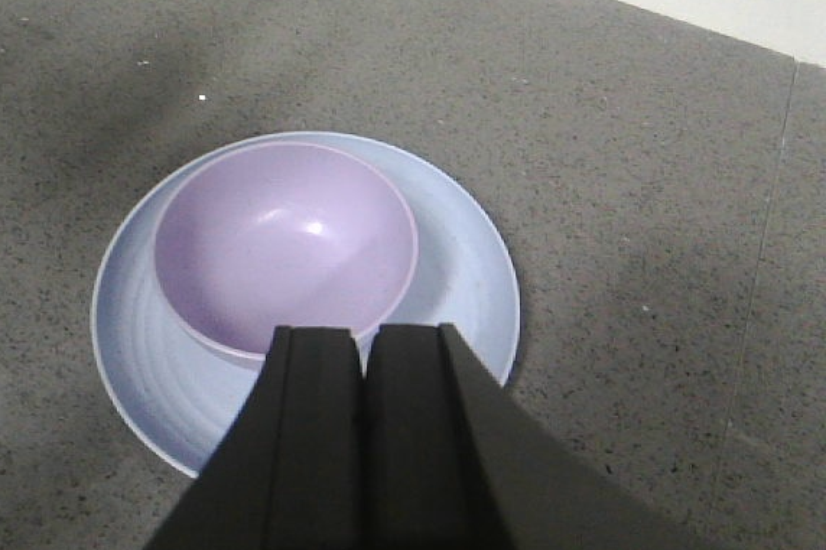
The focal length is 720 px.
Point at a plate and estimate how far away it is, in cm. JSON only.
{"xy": [179, 397], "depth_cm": 35.7}
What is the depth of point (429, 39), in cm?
56.8
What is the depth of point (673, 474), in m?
0.357
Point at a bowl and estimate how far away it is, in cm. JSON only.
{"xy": [292, 233], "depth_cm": 41.8}
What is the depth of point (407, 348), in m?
0.108
